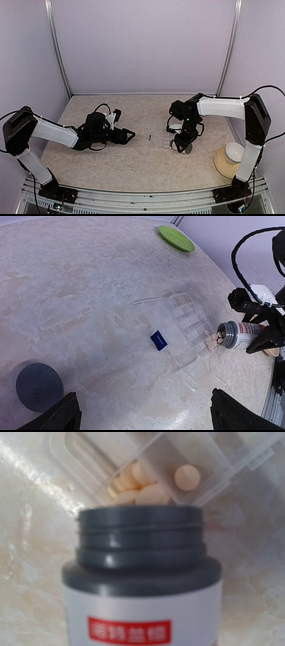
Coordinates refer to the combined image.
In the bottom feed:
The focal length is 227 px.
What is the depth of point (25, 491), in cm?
11.1
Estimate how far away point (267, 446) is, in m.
0.092
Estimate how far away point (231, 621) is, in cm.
14.3
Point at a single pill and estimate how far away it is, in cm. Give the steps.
Location: (187, 477)
Opposite edges: (178, 488), (195, 467)
Size in the image = √((195 − 178)² + (488 − 467)²) = 27 px
Actual size ≈ 1.2 cm
Depth = focal length × actual size / size in the image = 227 × 1.2 / 27 = 10.1 cm
